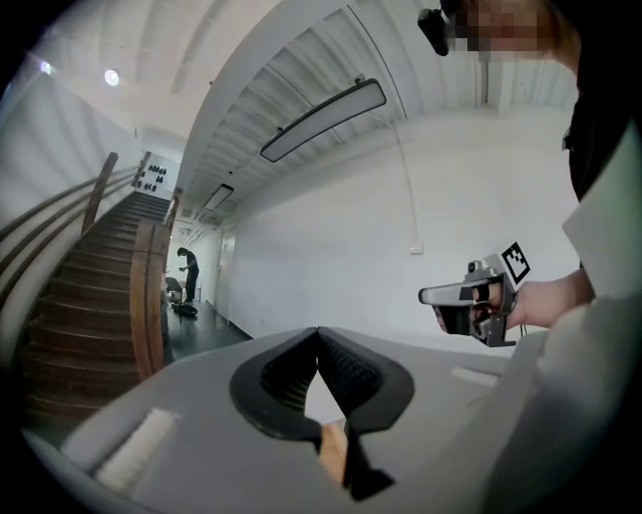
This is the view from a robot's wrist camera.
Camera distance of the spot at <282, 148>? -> 1.211 metres
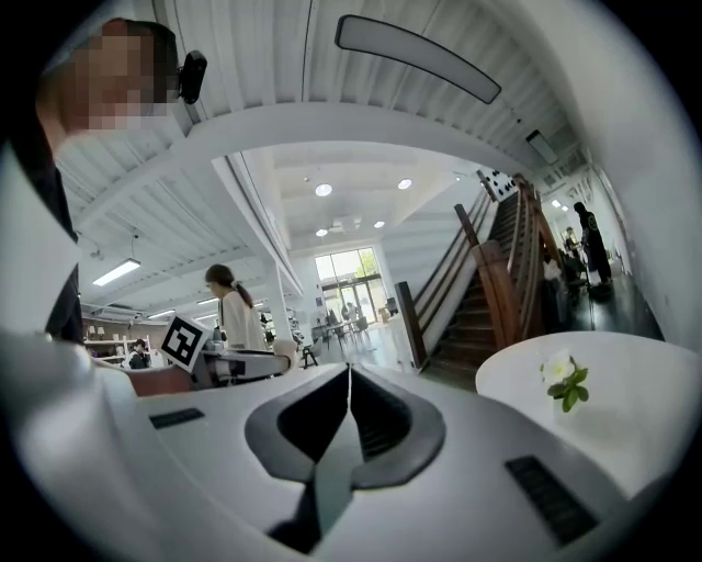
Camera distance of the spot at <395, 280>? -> 2.368 metres
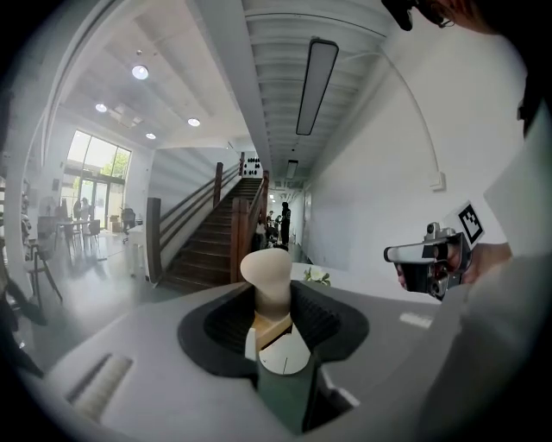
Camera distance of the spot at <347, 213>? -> 1.480 metres
